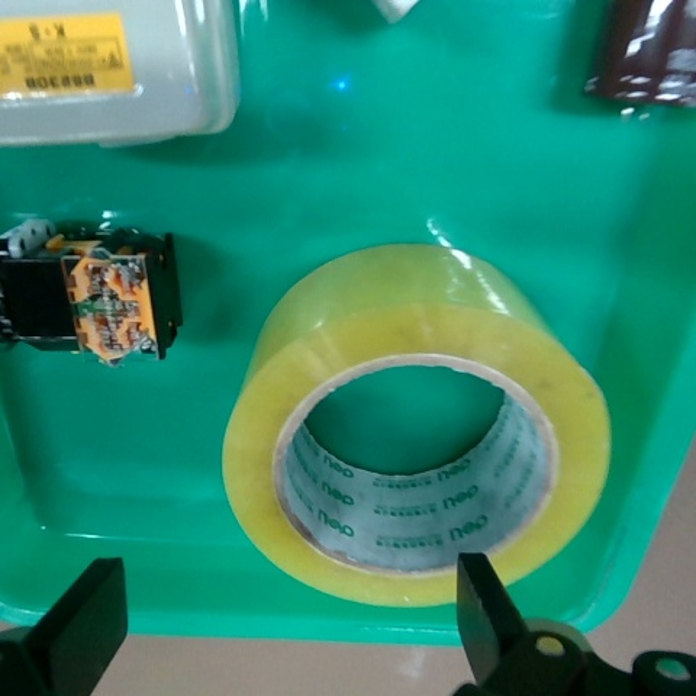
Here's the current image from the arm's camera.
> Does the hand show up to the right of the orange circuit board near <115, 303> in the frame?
Yes
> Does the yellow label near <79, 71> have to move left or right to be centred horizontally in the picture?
Right
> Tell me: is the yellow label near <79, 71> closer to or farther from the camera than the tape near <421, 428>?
Closer
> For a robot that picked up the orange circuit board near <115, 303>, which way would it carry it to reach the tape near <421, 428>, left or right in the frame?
Right
